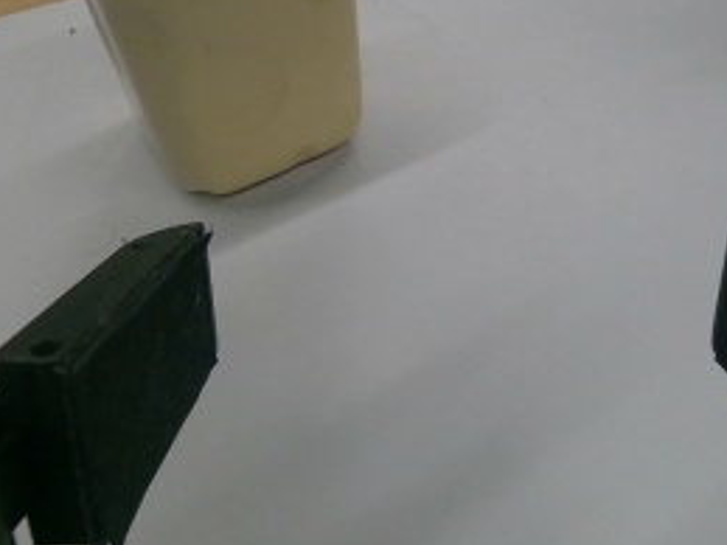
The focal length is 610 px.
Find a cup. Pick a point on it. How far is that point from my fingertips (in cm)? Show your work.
Where the fingertips would meet: pixel (454, 256), depth ≈ 11.4 cm
Cup: pixel (228, 35), depth ≈ 18.8 cm
Ahead = object depth − fingertip depth = 18.8 − 11.4 = 7.4 cm
Right of the fingertips ≈ -6.3 cm
Down from the fingertips ≈ -6.4 cm
Distance = √(ahead² + right² + down²) = √(7.4² + (-6.3)² + (-6.4)²) = 11.6 cm
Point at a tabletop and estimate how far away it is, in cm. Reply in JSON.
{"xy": [590, 91], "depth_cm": 28.5}
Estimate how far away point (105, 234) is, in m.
0.230
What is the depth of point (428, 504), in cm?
16.5
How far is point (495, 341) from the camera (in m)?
0.198
